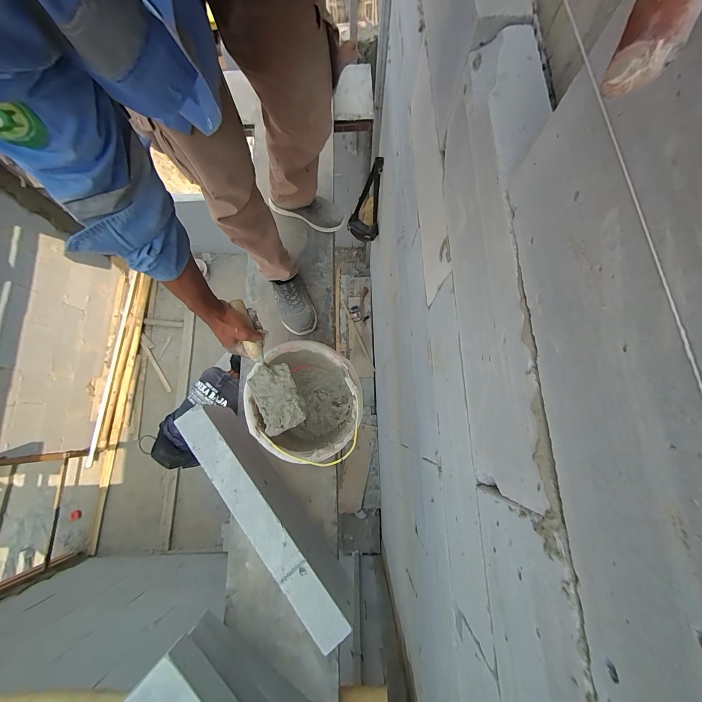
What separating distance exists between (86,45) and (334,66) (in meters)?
0.531

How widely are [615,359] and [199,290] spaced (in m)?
0.548

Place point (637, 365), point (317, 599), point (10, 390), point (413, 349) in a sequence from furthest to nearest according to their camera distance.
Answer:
point (10, 390)
point (413, 349)
point (317, 599)
point (637, 365)

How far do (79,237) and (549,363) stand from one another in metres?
0.506

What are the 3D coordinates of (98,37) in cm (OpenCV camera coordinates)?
(-16.3, -20.2, 19.5)

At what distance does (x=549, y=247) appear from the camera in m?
0.272

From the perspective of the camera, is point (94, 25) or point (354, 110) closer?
point (94, 25)

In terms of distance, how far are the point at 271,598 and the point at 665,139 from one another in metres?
1.063

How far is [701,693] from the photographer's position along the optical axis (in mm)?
157

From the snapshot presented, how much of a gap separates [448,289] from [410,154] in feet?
1.755

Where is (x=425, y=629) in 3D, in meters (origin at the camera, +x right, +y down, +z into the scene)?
(0.207, 0.770, 0.837)

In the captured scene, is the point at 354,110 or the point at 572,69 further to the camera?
the point at 354,110

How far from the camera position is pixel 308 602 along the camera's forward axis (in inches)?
24.72

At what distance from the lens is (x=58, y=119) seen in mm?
242

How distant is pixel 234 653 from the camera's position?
723 mm

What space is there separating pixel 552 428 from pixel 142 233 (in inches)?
19.98

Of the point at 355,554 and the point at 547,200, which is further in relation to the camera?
the point at 355,554

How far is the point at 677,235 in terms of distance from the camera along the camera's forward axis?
0.163 meters

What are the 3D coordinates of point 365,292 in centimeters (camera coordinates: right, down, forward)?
(13.1, -54.3, 279.9)

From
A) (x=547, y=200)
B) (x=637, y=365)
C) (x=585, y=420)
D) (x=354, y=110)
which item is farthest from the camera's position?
(x=354, y=110)

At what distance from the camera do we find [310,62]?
0.550 meters

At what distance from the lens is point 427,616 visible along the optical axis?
2.687 feet

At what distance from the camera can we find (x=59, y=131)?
25.1cm
